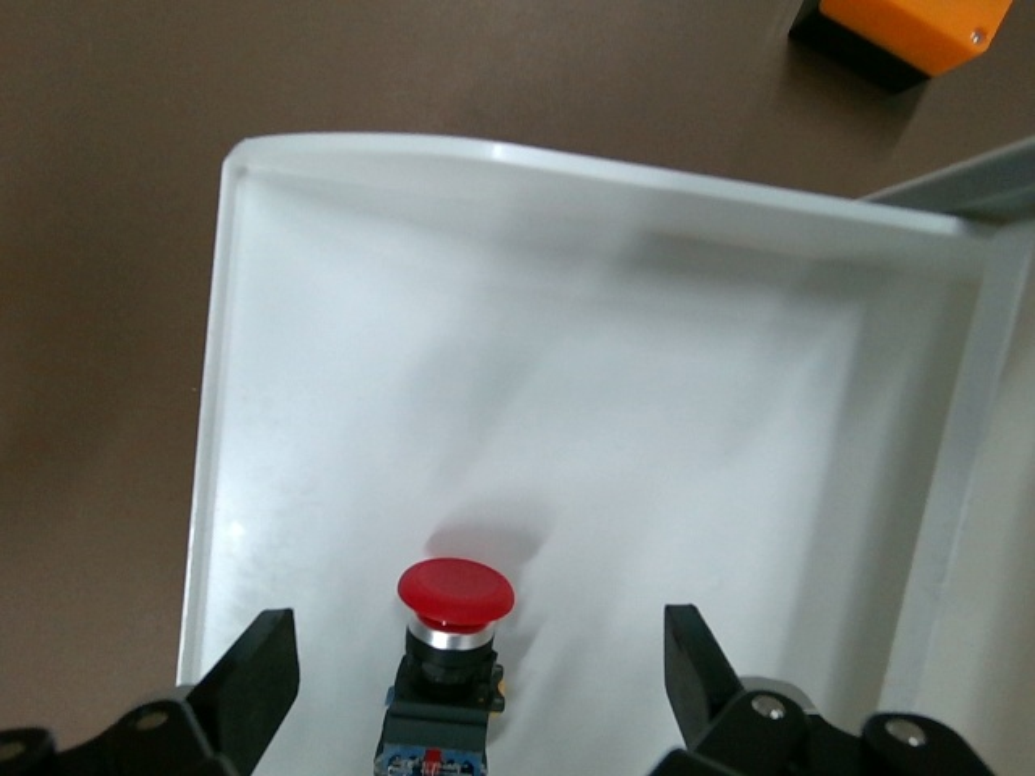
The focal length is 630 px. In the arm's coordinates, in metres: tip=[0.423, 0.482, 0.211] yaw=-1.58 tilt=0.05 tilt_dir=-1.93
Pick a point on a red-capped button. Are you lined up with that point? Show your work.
Red-capped button: pixel (455, 594)
Spot straight below the gripper: (481, 532)
Gap right in the picture: about -0.008 m
Gap up in the picture: about -0.010 m
Picture right, in the arm's axes = (cos(yaw), sin(yaw)) = (cos(-1.58), sin(-1.58)) = (-0.009, -1.000)
Picture up, in the arm's axes = (-sin(yaw), cos(yaw)) = (1.000, -0.009)
Move = gap right * picture right + gap up * picture up = -0.008 * (-0.009, -1.000) + (-0.010) * (1.000, -0.009) = (-0.010, 0.008) m
Goal = tip + move = (0.423, 0.482) + (-0.010, 0.008) = (0.413, 0.490) m
Length of the move = sqrt((-0.010)^2 + 0.008^2) = 0.013 m
Lined up (within 0.02 m)? 0.013 < 0.02, so yes
